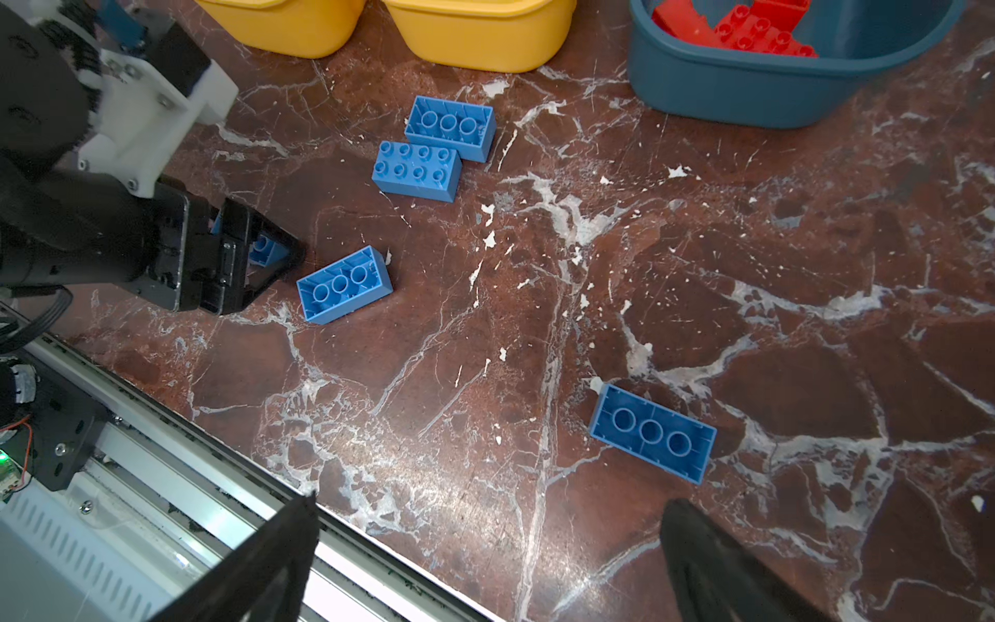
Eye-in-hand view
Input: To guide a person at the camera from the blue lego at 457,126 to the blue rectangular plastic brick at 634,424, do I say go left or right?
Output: right
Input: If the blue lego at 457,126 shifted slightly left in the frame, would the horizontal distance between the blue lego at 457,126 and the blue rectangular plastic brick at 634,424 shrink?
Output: no
